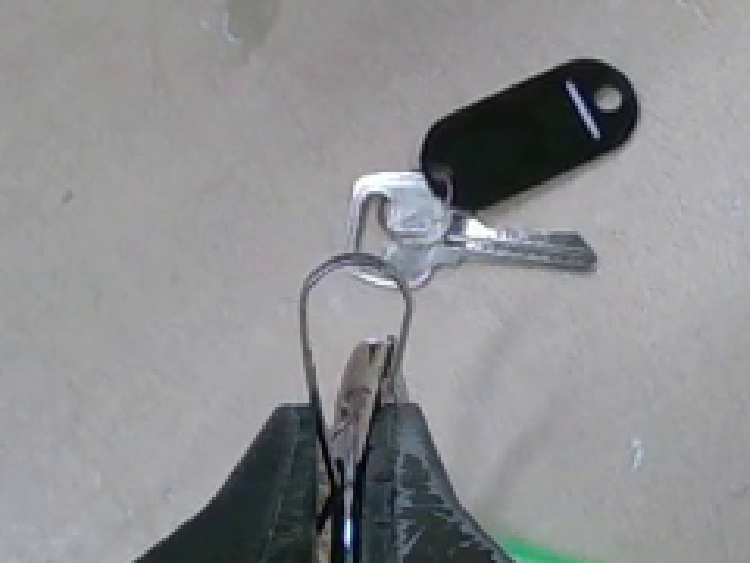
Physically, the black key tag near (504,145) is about 2 inches in length.
